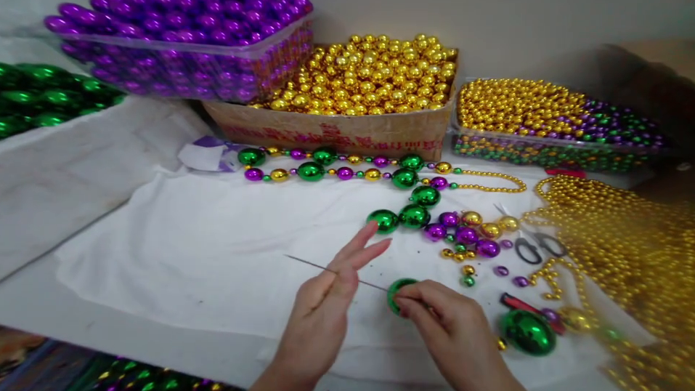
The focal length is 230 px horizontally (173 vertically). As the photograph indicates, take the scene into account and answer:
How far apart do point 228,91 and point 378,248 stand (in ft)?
1.454

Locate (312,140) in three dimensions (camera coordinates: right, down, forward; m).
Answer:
(-0.076, -0.168, 0.535)

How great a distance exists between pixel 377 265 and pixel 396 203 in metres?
0.153

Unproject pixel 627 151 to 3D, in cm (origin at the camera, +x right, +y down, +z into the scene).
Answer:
(54.3, -11.0, 36.3)

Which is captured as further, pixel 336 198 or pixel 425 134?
pixel 336 198

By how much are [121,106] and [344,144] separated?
41.6cm

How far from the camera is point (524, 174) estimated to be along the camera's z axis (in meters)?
0.469

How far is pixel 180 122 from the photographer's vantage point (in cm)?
57.2

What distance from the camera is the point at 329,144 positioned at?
0.537m

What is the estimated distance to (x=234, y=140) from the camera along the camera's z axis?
64.0cm

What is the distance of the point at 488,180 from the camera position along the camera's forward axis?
46.9cm

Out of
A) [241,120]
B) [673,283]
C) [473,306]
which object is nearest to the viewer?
[473,306]

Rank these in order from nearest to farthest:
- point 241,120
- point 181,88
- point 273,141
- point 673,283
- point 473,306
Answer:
point 473,306
point 673,283
point 181,88
point 241,120
point 273,141

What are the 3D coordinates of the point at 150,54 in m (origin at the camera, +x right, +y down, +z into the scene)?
(-0.295, -0.285, 0.369)

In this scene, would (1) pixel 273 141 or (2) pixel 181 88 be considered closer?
(2) pixel 181 88

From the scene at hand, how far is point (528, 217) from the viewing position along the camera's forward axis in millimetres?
395

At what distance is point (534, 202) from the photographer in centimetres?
42.8

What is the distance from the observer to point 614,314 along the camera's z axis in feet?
0.909

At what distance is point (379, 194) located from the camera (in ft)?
1.604

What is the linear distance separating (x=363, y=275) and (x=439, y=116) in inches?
14.94

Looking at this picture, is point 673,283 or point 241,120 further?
point 241,120

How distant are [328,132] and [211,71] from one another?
220mm

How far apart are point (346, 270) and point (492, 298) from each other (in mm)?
282
